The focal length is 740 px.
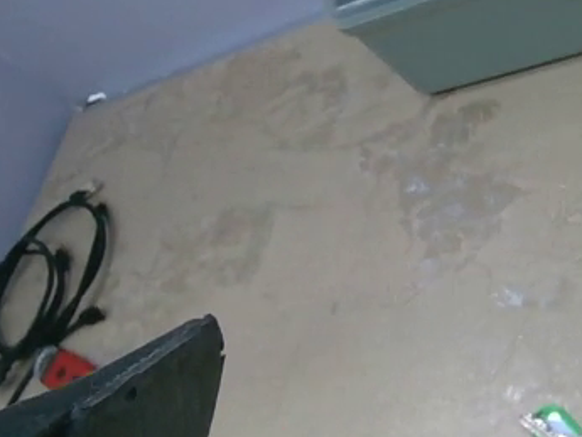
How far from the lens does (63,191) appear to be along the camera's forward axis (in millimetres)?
901

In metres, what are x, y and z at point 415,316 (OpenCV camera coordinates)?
(0.084, 0.066, 0.488)

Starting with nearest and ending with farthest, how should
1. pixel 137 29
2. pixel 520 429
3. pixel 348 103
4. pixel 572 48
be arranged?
pixel 520 429 → pixel 572 48 → pixel 348 103 → pixel 137 29

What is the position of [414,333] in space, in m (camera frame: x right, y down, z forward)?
(0.082, 0.076, 0.483)

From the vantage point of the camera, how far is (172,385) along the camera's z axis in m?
0.128

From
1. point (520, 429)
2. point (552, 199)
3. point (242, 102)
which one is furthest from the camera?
point (242, 102)

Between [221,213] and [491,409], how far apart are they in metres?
0.342

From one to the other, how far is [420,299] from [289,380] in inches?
4.45

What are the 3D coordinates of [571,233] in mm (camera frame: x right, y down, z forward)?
(176, 10, 440)

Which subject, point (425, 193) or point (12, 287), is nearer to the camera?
point (425, 193)

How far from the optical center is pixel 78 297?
73.6cm

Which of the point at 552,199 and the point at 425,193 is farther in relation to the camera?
the point at 425,193

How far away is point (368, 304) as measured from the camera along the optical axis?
521mm

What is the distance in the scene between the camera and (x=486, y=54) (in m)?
0.523

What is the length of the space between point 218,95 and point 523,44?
0.381 m

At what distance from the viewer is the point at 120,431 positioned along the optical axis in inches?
4.29

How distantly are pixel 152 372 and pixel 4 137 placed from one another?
2.931ft

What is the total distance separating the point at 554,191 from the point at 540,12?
12.2 centimetres

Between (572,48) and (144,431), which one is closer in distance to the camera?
(144,431)

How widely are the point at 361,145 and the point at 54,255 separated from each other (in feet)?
1.203

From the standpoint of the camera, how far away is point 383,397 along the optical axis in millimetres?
473

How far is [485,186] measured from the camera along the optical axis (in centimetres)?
50.5

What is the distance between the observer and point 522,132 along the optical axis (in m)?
0.508
